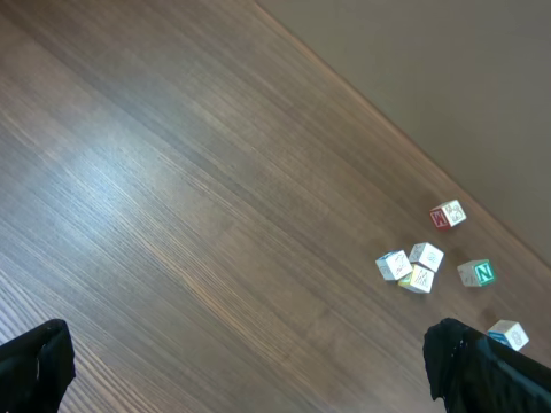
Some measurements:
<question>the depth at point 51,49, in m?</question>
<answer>0.47 metres.</answer>
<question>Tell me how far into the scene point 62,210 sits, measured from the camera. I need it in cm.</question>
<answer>43 centimetres.</answer>
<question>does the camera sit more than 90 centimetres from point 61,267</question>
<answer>No.</answer>
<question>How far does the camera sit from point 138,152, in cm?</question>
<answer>47 centimetres.</answer>
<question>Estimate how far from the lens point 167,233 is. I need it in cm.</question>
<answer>46 centimetres.</answer>
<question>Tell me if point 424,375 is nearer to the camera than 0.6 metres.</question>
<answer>Yes.</answer>
